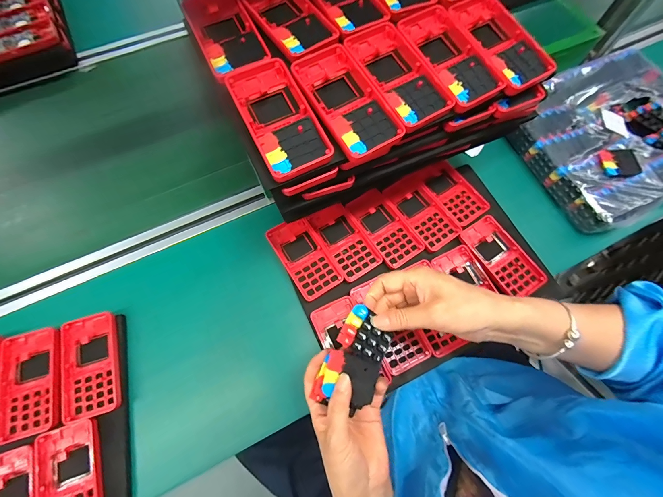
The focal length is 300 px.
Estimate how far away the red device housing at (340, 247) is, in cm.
44.5
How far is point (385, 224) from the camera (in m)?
0.434
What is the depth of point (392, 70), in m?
0.301
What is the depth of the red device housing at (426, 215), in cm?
46.0
